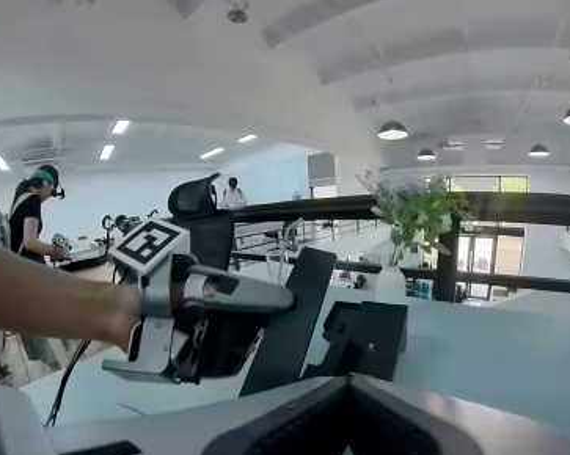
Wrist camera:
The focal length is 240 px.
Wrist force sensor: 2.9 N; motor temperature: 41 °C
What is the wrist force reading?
2.9 N
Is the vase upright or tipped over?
The vase is standing upright.
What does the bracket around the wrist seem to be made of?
Silvery metal, or something like it
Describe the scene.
A bright, white indoor space with a curved ceiling and hanging lamps is seen over a pale tabletop. An arm reaches in from the left with a device bearing a black-and-white square marker, near some dark flat objects and a vase of flowers. Behind a dark railing and an office chair, people are visible in the background.
Checking: how far is pixel (485, 72) from my camera right now, in meters? A rough figure will do.
Pixel (485, 72) has a depth from the camera of 3.1 m.
